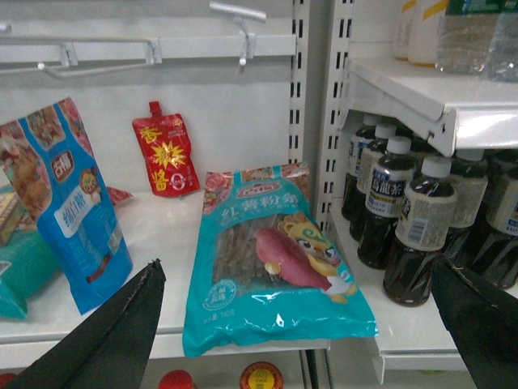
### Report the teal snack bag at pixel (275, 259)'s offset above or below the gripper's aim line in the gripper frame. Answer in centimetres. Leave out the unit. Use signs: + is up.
-19

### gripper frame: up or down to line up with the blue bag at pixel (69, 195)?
down

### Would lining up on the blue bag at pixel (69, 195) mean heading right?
no

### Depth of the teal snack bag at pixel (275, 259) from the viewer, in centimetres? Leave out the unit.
39

